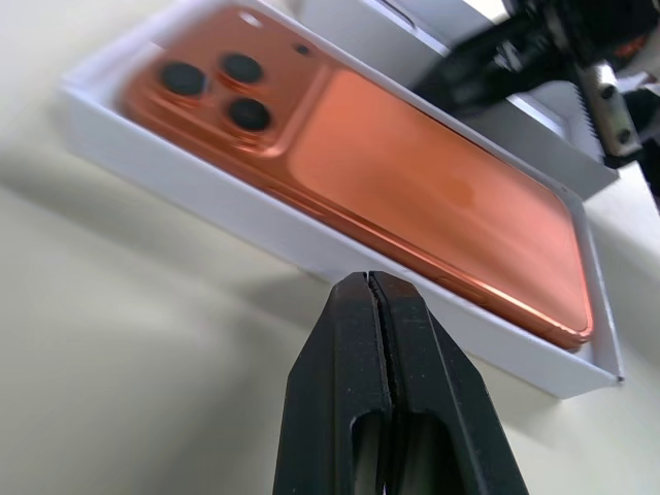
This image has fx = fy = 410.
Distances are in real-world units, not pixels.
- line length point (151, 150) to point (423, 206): 77 mm
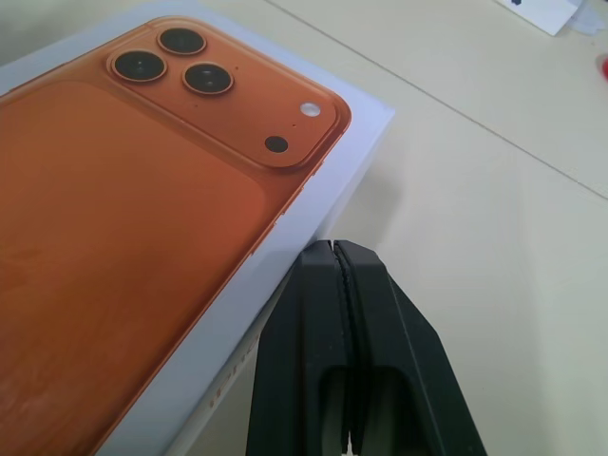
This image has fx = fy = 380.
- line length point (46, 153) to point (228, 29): 77 mm
